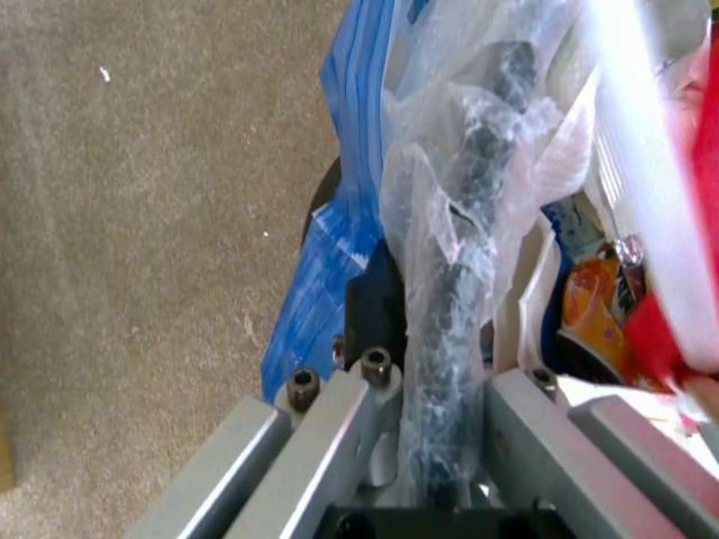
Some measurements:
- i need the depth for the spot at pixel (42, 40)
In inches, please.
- 17 inches
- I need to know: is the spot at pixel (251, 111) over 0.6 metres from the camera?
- no
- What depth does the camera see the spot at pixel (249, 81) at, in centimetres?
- 43 centimetres
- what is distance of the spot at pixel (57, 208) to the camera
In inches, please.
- 16 inches
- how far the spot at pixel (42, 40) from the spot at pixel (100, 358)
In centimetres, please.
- 29 centimetres
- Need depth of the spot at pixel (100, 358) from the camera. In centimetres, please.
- 38 centimetres
